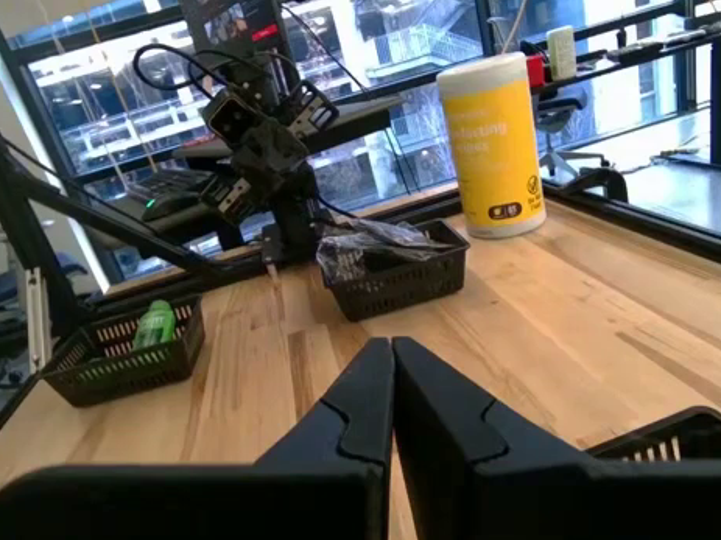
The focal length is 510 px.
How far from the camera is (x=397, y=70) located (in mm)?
3687

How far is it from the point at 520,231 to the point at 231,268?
41.6 cm

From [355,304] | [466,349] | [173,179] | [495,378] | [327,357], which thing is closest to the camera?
[495,378]

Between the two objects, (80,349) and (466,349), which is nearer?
(466,349)

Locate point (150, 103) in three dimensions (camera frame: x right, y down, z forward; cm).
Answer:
(-149.8, -118.7, 354.1)

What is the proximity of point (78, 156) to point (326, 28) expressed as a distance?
1.998 meters

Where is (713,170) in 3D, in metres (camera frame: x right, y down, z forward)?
(2.056, -0.580, 2.953)

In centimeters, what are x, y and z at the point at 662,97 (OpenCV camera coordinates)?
(229.4, -131.4, 384.8)

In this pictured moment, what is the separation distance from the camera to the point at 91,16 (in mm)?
3292

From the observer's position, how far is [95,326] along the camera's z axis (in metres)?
0.587

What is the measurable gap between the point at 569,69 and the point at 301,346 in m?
2.261

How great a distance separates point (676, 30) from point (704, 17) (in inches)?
4.78

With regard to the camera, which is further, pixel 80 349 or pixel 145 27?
pixel 145 27

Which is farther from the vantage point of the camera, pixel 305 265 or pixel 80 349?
pixel 305 265

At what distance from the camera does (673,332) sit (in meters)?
0.395

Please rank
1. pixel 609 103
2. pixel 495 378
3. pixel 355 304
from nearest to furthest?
pixel 495 378 < pixel 355 304 < pixel 609 103

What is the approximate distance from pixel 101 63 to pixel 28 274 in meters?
3.339

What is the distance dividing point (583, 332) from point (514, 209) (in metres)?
0.245

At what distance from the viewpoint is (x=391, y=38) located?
3630mm

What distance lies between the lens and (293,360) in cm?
50.4

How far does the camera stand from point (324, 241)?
553 millimetres

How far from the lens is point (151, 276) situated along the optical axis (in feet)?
2.768

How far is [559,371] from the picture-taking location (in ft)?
1.274
